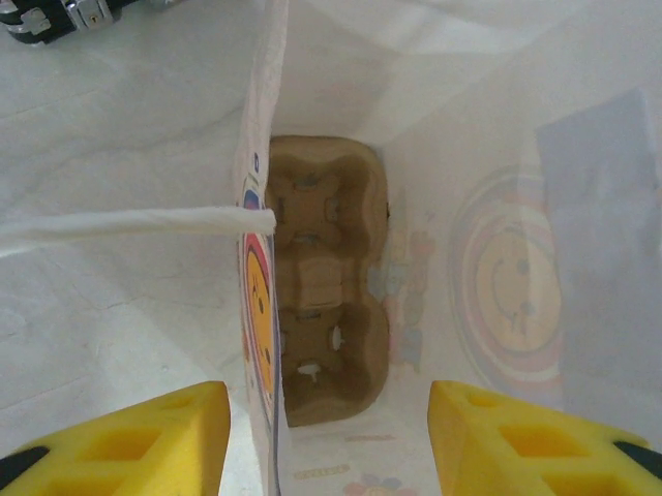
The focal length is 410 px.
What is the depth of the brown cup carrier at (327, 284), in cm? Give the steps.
Real size ~ 21.0 cm
Edges: (325, 138), (329, 421)
Apparent size = sqrt((329 - 325)**2 + (421 - 138)**2) = 283 px
Depth = focal length * real size / apparent size = 410 * 21.0 / 283 = 30.4 cm
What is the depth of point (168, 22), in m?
0.330
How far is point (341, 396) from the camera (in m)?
0.307
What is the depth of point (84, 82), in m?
0.312
